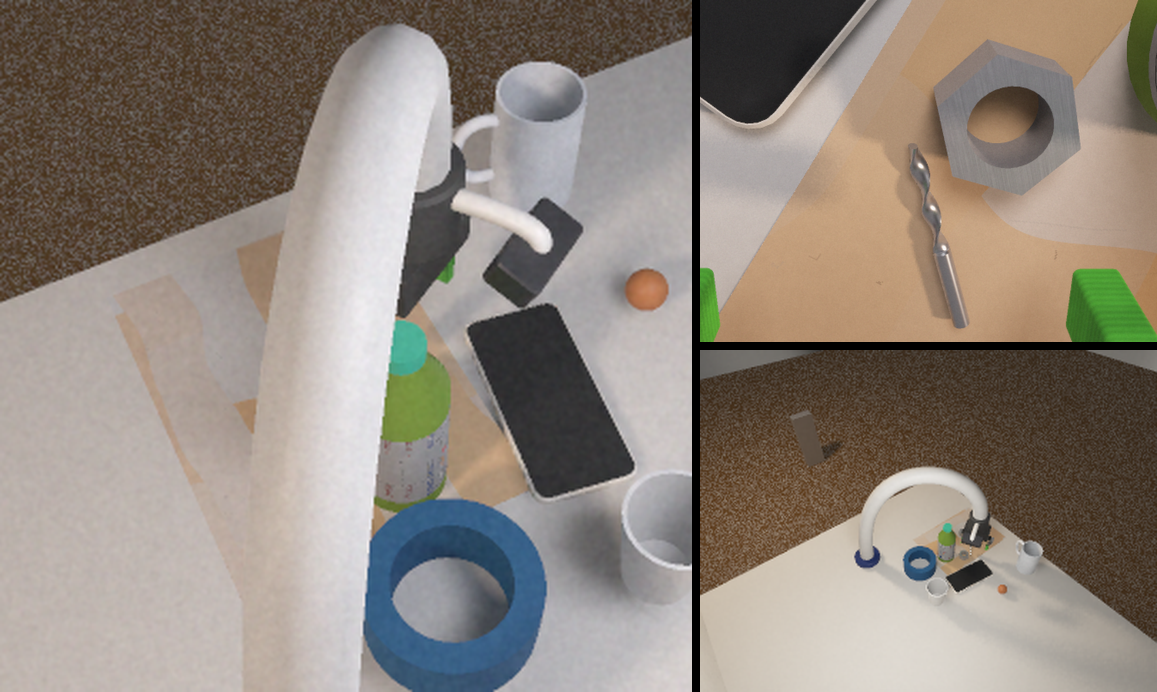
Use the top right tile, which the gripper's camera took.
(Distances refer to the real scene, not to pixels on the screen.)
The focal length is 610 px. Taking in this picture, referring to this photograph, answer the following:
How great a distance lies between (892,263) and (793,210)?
3.3 cm

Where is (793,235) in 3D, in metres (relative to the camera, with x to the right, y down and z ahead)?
(-0.039, 0.019, 0.176)

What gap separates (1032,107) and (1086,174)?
26 millimetres

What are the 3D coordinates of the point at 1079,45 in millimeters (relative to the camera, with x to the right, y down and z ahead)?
(39, -32, 158)

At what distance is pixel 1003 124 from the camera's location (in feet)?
0.543

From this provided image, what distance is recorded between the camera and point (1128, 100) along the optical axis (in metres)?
0.165

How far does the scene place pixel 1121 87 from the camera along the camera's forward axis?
0.163m

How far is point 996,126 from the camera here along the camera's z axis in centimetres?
16.6

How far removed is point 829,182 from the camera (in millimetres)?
170

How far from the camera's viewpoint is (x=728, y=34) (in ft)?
0.472

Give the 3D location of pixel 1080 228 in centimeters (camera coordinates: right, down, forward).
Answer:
(4.4, 1.7, 18.0)

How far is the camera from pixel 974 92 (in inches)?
5.66

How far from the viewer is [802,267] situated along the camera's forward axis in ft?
0.592

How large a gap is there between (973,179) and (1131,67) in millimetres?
50

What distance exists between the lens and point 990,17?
0.504 feet
